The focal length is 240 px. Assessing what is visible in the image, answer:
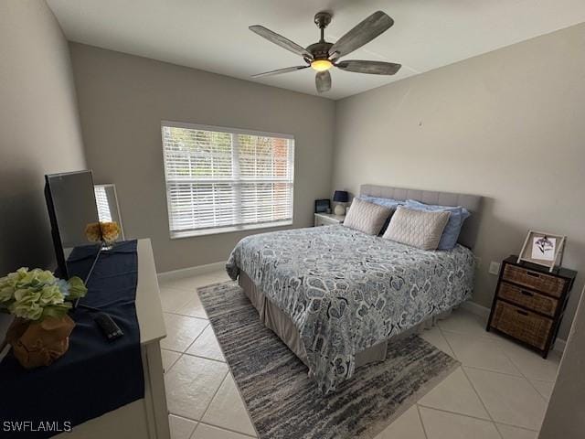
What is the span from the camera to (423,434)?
1407mm

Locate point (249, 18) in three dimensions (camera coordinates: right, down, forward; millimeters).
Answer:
(-335, -1581, 1916)

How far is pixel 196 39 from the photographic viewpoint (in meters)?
2.24

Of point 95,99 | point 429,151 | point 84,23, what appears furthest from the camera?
point 429,151

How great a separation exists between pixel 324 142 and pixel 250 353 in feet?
11.1

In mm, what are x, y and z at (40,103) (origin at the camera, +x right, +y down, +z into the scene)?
(-1601, -735, 1546)

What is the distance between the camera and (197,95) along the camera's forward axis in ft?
9.76

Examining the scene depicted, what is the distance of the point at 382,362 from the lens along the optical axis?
1.93 m

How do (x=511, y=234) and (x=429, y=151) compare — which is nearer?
(x=511, y=234)

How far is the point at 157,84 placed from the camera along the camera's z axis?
9.00ft

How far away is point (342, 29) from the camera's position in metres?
2.05

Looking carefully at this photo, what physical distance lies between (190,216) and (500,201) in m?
3.53

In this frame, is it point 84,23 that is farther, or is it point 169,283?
point 169,283

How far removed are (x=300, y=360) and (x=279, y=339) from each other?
0.99 feet

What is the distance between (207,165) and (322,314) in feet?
8.26

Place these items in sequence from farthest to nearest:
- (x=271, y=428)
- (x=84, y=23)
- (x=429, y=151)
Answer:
(x=429, y=151), (x=84, y=23), (x=271, y=428)

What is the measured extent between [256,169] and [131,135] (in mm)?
1570

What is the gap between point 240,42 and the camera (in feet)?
7.45

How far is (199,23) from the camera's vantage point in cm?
198

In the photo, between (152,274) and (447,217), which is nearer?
(152,274)

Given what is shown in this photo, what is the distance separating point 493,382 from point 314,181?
10.7 feet

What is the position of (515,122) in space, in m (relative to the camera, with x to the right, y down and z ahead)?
(2.07, -0.90, 2.26)

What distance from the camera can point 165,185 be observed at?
300 cm
